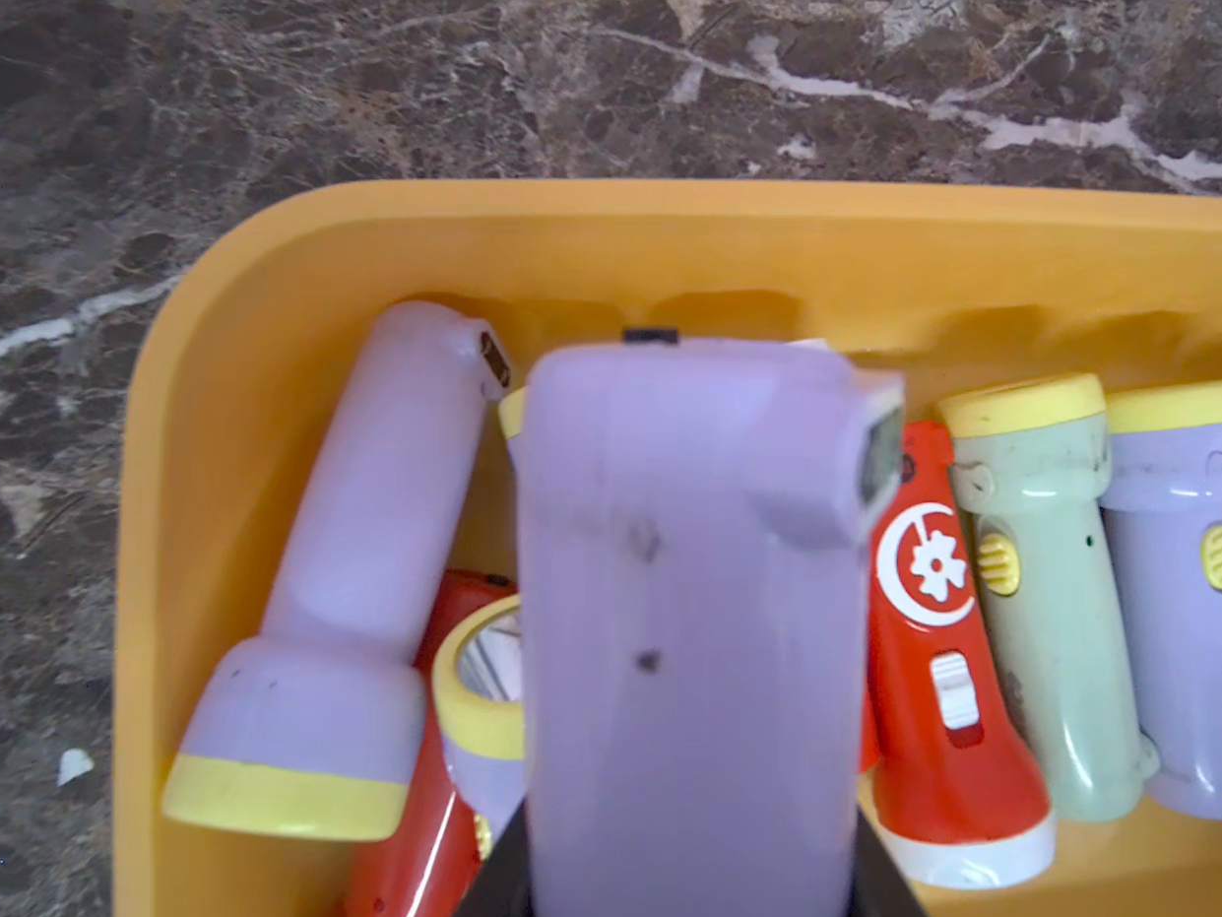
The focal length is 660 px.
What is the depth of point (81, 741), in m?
0.197
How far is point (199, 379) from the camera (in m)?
0.140
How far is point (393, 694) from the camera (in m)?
0.142
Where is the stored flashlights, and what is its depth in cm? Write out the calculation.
Location: (1043, 595)
Edges: (1020, 385), (1082, 821)
Size in pixels = √((1082 - 1020)² + (821 - 385)²) = 440 px
Actual size ≈ 11.7 cm
Depth = focal length · actual size / size in pixels = 660 · 11.7 / 440 = 17.5 cm
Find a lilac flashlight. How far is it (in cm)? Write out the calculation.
Location: (685, 624)
Edges: (524, 688), (863, 688)
Size in pixels = 863 - 524 = 339 px
Actual size ≈ 3.4 cm
Depth = focal length · actual size / size in pixels = 660 · 3.4 / 339 = 6.6 cm
